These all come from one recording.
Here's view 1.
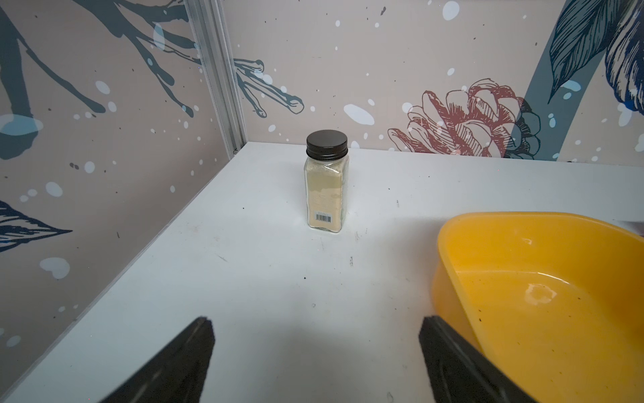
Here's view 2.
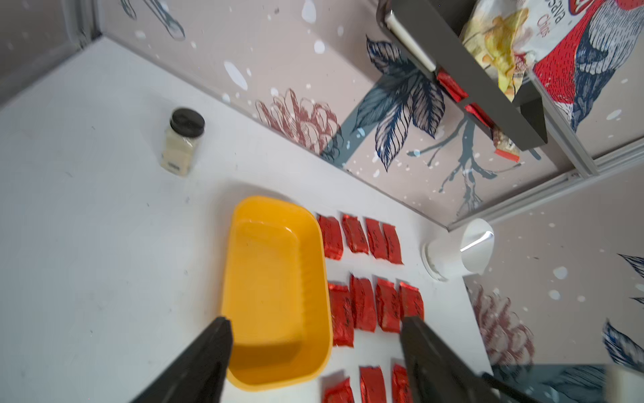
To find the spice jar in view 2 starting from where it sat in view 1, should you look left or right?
left

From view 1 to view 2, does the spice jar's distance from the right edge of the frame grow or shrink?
grow

